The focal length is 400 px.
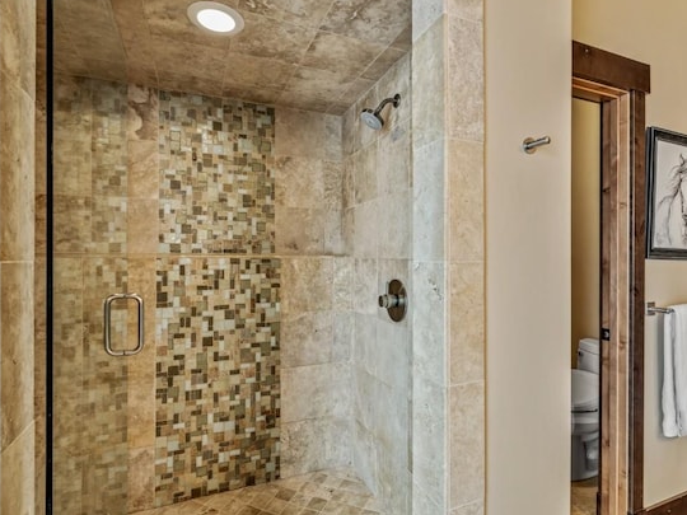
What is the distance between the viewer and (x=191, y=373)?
7.57 feet

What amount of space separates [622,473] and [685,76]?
2.02 m

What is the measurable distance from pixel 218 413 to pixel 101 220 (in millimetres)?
1354

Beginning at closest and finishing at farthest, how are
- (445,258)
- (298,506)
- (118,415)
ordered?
1. (445,258)
2. (118,415)
3. (298,506)

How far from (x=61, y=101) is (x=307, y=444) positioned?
2201 millimetres

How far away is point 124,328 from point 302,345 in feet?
3.39

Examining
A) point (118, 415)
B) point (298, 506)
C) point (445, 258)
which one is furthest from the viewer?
point (298, 506)

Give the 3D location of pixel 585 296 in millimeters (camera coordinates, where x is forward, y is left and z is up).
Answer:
(2911, -1789, -292)

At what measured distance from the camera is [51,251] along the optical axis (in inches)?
42.4

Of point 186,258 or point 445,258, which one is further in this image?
point 186,258

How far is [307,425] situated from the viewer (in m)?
2.55

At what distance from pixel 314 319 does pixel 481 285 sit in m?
1.54

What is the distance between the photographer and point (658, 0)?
1.96 m

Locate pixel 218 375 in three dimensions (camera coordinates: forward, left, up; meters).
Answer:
(2.36, 0.73, -0.69)

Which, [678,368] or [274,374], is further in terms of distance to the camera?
[274,374]

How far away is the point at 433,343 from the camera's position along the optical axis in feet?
3.96

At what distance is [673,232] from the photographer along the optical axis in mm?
1974

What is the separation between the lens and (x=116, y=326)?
1.76 meters

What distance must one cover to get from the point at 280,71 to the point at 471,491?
2.03 m

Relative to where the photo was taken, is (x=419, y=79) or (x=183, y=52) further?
(x=183, y=52)

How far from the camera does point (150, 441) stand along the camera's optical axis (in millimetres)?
2220

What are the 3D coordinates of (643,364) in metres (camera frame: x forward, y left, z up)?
(1.88, -1.44, -0.51)

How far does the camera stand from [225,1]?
5.08 feet
